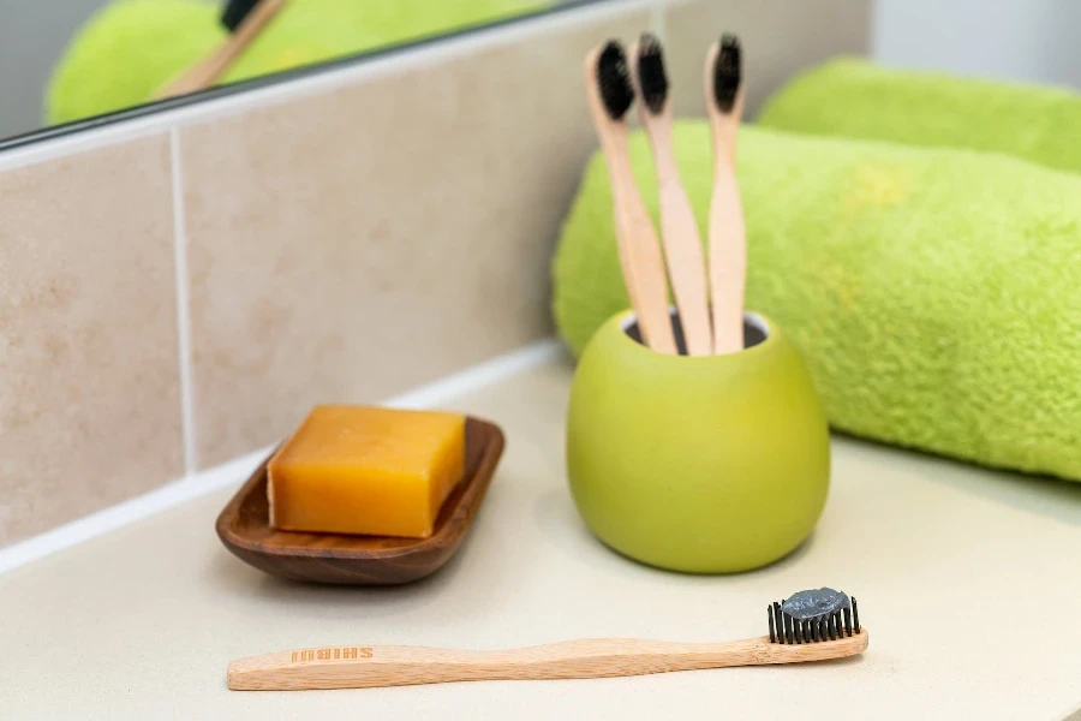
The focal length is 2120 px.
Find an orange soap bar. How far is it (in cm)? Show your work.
Location: (368, 471)
Edges: (267, 488), (464, 454)
Size in the image = sqrt((464 - 267)^2 + (488 - 454)^2) = 200 px
Actual size: about 6.6 cm
Depth = focal length * actual size / size in the image = 2120 * 6.6 / 200 = 70.0 cm
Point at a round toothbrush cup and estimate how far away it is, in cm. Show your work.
Location: (697, 450)
Edges: (569, 411), (826, 488)
Size in the image = sqrt((826 - 569)^2 + (488 - 411)^2) = 268 px
Actual size: about 8.8 cm
Depth = focal length * actual size / size in the image = 2120 * 8.8 / 268 = 69.6 cm
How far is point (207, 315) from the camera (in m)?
0.755
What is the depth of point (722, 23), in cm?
92.5
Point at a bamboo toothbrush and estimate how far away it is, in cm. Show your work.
Location: (560, 661)
Edges: (228, 680), (862, 632)
Size in the image = sqrt((862 - 228)^2 + (680 - 632)^2) = 636 px
Actual size: about 19.6 cm
Depth = focal length * actual size / size in the image = 2120 * 19.6 / 636 = 65.3 cm
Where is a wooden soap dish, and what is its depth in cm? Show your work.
Location: (359, 550)
Edges: (237, 555), (482, 500)
Size in the image = sqrt((482 - 237)^2 + (555 - 500)^2) = 251 px
Actual size: about 8.2 cm
Depth = focal length * actual size / size in the image = 2120 * 8.2 / 251 = 69.3 cm
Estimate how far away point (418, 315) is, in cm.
83.2
